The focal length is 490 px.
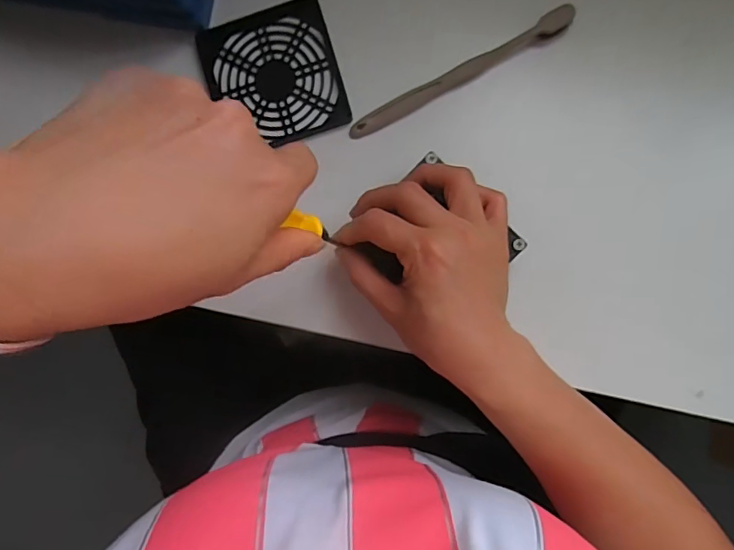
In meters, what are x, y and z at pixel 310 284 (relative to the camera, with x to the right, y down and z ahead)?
(-0.042, 0.008, 0.370)

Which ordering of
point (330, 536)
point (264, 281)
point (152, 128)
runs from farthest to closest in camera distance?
point (264, 281) > point (330, 536) > point (152, 128)

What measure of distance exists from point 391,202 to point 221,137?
0.15 m

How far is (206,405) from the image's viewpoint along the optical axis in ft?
2.00

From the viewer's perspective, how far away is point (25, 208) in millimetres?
139

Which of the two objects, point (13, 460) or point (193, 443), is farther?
point (13, 460)

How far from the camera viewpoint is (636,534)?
0.28 meters

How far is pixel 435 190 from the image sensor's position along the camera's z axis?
1.021 ft

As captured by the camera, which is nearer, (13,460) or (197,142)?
(197,142)

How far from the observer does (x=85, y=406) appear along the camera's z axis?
1.44 metres

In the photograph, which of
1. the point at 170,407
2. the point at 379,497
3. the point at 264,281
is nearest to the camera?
the point at 379,497

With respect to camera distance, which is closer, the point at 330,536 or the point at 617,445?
the point at 330,536

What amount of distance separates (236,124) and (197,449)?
52.7cm

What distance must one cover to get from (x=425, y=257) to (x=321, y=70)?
0.19 meters

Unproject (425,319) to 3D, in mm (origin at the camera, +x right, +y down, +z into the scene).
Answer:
(34, 26, 281)

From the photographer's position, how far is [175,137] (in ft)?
0.53

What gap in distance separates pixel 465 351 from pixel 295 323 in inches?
5.59

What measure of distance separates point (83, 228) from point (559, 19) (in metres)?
0.34

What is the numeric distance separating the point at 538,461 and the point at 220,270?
0.23 m

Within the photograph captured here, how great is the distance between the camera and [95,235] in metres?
0.15

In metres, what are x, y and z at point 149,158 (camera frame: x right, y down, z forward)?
(-0.068, -0.036, 0.157)

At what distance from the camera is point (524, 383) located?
28.9 centimetres

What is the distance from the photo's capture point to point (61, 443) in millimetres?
1398
